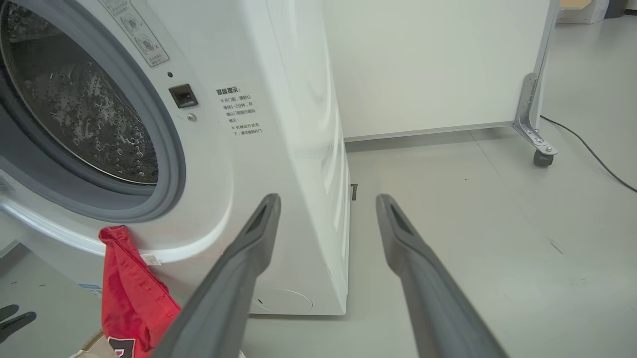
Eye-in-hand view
What's the camera's distance to the metal bracket at (525, 109), in meters?
0.727 m
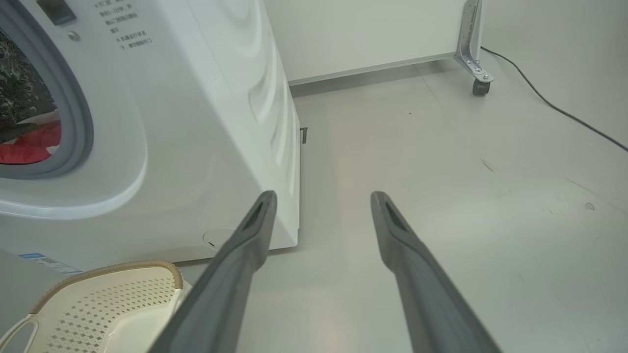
What's the camera's distance to the spot at pixel (342, 267), in meters?
0.457 m
